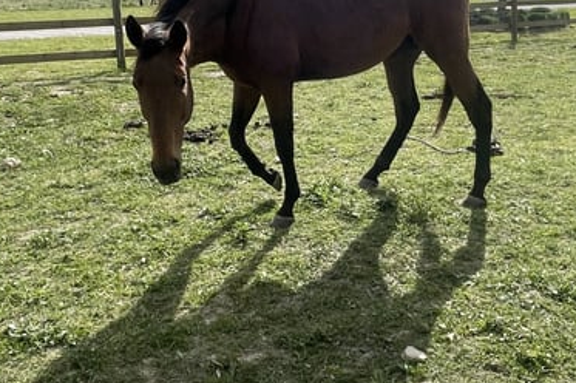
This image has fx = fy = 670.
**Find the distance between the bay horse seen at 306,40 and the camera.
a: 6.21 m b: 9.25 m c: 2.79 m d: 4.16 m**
d: 4.16 m

